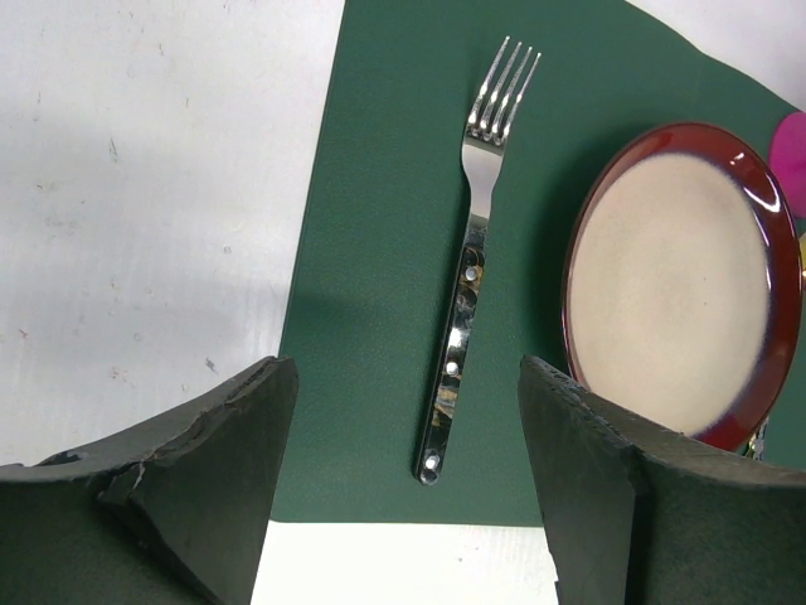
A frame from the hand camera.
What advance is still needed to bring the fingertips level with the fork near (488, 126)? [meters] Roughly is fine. The approach depth from the fingertips to the fork near (488, 126) is about 0.15 meters.
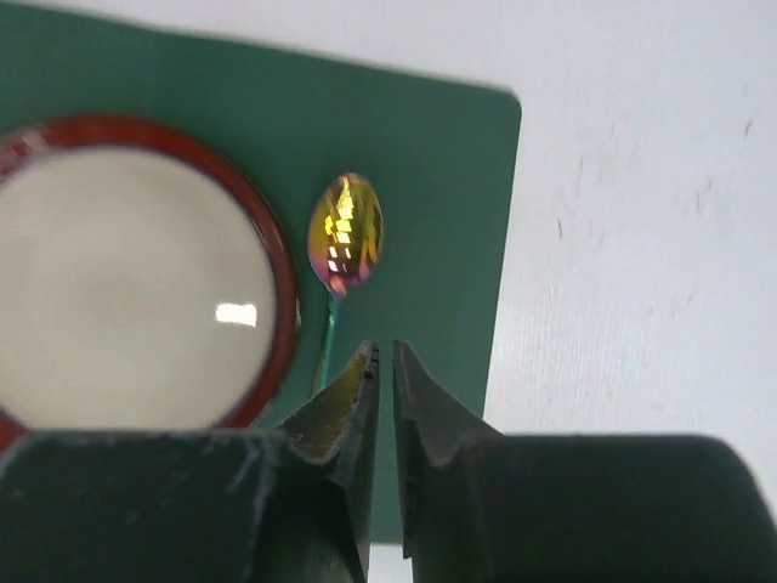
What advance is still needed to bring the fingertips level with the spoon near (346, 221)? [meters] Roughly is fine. The approach depth from the fingertips to the spoon near (346, 221) is about 0.11 meters.
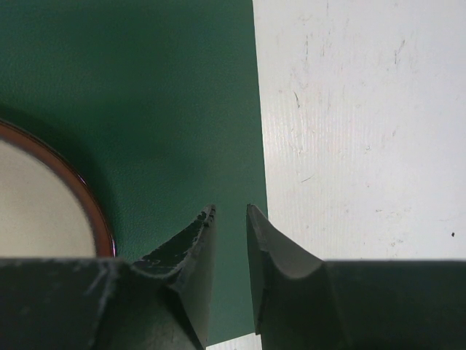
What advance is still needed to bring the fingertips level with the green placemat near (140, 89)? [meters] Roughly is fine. The approach depth from the fingertips to the green placemat near (140, 89) is about 0.09 meters.
